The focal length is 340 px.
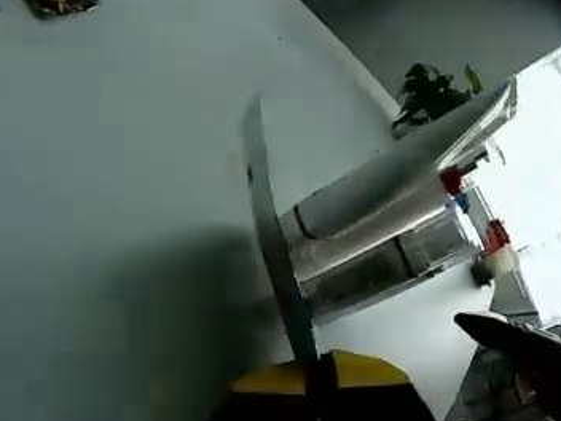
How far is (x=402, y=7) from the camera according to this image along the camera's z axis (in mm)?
2502

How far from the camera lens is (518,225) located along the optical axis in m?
1.96

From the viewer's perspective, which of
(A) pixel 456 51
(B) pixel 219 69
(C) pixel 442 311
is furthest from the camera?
(A) pixel 456 51

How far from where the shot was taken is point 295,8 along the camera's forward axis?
868 millimetres

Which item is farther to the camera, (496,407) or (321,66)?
(496,407)

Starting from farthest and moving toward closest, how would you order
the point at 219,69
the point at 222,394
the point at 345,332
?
the point at 219,69, the point at 345,332, the point at 222,394

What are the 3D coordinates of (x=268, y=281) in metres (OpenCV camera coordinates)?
(-0.008, 0.046, 0.216)

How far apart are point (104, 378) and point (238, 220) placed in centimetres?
13.6

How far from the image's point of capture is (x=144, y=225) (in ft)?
0.54

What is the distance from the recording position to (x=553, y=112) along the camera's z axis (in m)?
1.80

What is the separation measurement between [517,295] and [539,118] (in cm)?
132.1

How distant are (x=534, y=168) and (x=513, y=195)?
0.864 ft

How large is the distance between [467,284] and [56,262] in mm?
916

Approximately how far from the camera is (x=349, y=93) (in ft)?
2.50

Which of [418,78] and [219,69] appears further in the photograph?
[418,78]

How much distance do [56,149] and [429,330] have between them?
0.45m

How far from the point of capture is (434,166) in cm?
17.6

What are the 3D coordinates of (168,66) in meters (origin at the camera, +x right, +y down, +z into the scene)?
(-0.093, -0.115, 0.245)

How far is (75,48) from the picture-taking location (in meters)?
0.17

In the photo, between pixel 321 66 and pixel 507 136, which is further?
pixel 507 136

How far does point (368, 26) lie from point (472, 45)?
0.98 meters

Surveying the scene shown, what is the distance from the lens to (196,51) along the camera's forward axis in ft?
0.95

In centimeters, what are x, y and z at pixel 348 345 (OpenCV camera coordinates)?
(5.2, 10.6, 24.6)
